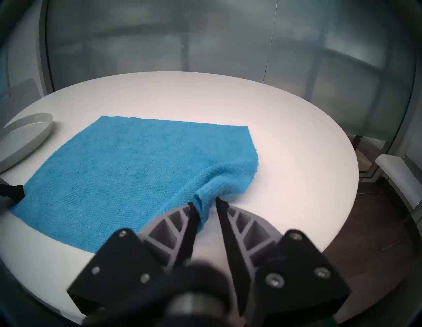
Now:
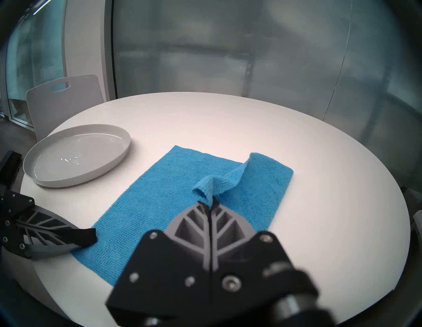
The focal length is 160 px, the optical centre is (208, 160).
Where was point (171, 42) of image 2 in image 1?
[103, 29]
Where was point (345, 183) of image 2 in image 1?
[273, 122]
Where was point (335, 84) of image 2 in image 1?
[270, 47]
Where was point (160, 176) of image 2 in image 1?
[82, 141]
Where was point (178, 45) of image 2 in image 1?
[110, 30]
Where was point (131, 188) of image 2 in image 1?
[54, 156]
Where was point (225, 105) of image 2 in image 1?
[162, 79]
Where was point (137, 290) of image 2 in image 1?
on the gripper
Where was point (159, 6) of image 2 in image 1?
out of view
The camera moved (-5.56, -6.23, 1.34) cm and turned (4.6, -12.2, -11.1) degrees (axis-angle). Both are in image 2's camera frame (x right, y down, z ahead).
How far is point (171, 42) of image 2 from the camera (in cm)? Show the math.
In image 1: (103, 29)
Lens distortion: too large to triangulate
Depth by eye ≈ 85.4 cm
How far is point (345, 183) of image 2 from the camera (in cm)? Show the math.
In image 1: (273, 122)
Lens distortion: too large to triangulate
Depth by eye ≈ 26.4 cm
